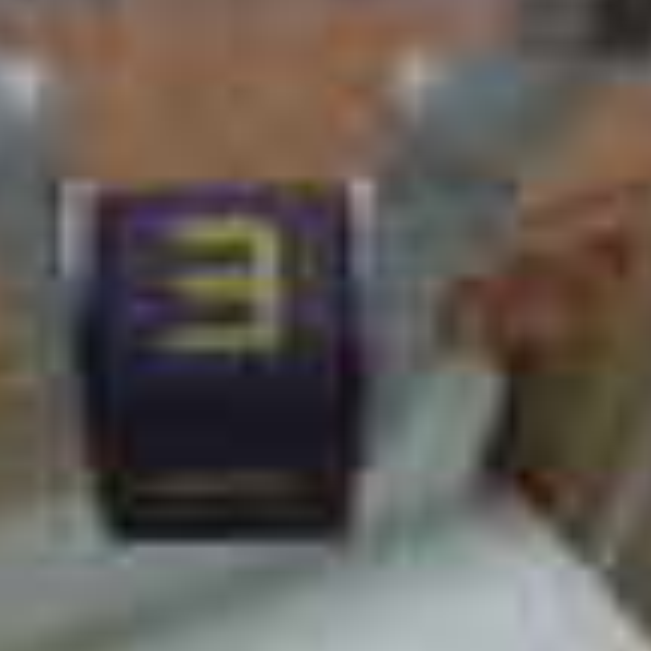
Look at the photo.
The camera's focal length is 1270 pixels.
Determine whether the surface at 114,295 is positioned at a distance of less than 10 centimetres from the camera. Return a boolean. false
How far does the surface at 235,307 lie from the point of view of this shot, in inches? It's 7.7 inches away.
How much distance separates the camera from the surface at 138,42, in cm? About 36.7 centimetres from the camera.
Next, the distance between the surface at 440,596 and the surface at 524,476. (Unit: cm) Roughly 7.4 centimetres in a straight line.
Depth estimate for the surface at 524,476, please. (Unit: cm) Depth: 42.6 centimetres.
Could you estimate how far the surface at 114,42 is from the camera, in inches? I'd estimate 14.4 inches.
